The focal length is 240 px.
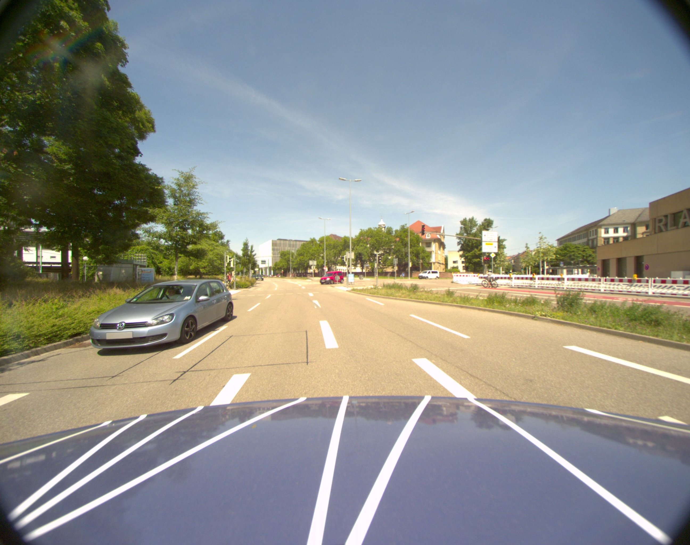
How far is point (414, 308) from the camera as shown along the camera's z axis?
10.7 metres

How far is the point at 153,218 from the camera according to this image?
45.8 ft

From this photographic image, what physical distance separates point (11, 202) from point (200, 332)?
12.9 meters

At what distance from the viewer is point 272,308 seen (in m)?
12.1

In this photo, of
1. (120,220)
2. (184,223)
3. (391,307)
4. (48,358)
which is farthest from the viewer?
(120,220)

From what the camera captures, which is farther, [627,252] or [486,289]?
[627,252]

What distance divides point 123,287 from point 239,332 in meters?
19.0

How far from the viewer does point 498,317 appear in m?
8.09

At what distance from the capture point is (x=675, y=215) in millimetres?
19502

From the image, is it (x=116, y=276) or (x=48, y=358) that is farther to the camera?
(x=116, y=276)

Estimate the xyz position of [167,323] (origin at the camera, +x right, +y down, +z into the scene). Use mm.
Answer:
(-3879, 1047, 5264)

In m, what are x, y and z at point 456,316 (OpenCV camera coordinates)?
(3.85, 1.43, 8.43)

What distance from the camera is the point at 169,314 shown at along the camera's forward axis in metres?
5.49

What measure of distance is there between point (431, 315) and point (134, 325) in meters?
8.38

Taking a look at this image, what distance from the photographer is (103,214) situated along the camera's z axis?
46.4ft

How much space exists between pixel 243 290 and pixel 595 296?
27505 mm

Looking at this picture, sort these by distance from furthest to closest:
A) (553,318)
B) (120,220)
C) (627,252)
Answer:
(627,252) → (120,220) → (553,318)

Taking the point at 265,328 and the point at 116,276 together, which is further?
the point at 116,276

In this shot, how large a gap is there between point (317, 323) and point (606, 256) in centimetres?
3721

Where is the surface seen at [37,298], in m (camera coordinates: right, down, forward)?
(-15.22, 1.16, 11.95)

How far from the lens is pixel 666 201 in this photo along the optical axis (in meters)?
19.9

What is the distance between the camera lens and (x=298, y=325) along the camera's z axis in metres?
7.99

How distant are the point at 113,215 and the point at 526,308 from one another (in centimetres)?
2207
